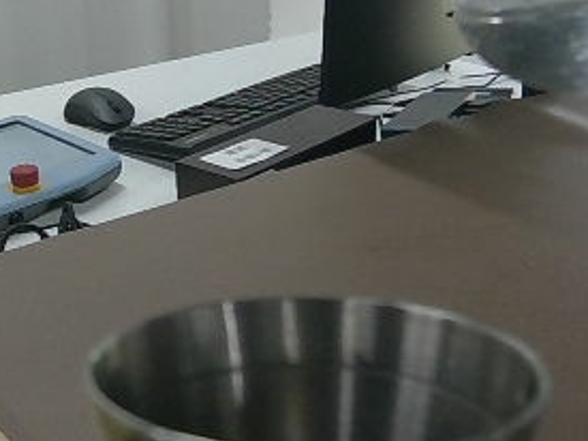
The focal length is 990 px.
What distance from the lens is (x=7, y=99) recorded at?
1337 mm

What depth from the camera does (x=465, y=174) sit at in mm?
820

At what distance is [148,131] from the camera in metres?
1.16

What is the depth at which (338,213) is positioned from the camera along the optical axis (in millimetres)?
746

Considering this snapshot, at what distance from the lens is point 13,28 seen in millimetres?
2714

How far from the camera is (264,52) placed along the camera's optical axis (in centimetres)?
161.7

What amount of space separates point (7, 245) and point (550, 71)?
817 millimetres

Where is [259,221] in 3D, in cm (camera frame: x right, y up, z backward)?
(-2.5, -0.1, -73.3)

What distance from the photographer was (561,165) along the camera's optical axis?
2.742 ft

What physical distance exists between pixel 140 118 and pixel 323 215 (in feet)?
1.97

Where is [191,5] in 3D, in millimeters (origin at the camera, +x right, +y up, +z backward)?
(-270, 568, -2586)

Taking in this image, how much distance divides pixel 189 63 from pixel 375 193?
82.4cm

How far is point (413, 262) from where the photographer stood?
671 mm

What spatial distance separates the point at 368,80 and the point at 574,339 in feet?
1.34

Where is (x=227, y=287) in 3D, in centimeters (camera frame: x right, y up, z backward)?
(-4.2, -4.3, -63.6)

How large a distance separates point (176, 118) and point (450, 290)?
0.65 m

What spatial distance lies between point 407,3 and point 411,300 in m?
0.41

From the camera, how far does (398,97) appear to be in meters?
1.21
